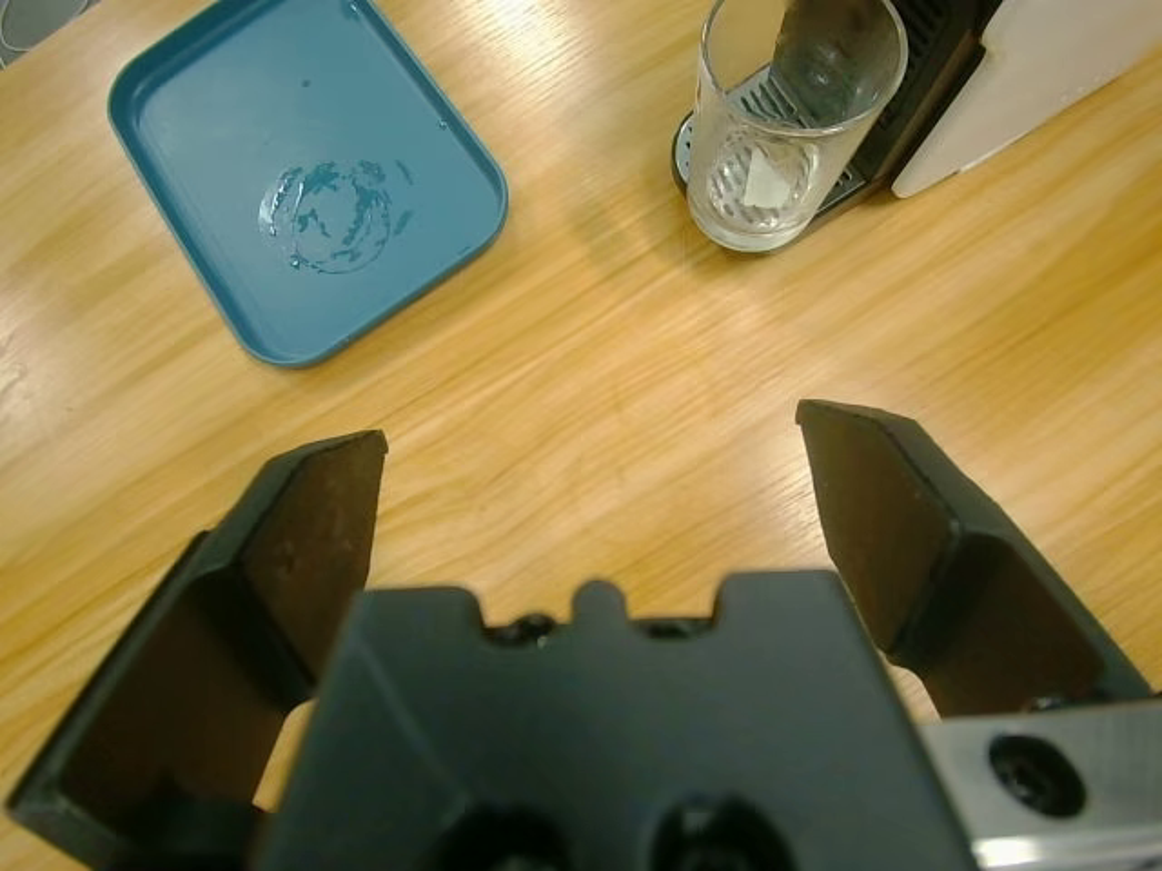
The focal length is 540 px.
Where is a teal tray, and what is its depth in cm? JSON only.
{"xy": [202, 254], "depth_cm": 30.6}
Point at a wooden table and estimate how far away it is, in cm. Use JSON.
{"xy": [600, 347], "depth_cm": 29.1}
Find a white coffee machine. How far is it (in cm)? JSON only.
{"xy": [1035, 82], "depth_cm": 23.2}
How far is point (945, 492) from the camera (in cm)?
7.8
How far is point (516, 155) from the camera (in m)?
0.307
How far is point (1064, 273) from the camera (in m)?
0.282
